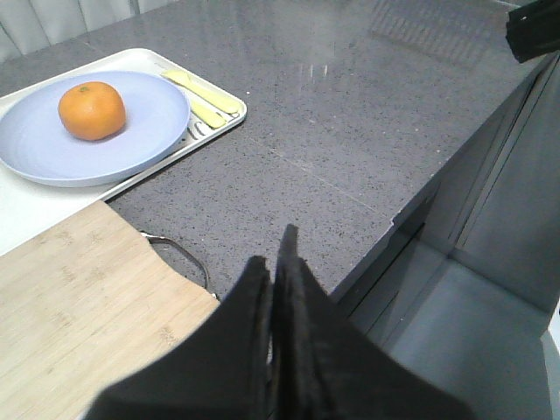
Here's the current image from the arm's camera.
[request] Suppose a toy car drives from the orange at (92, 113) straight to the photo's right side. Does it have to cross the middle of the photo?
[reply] Yes
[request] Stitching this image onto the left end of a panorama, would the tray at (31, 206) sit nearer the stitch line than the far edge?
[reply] No
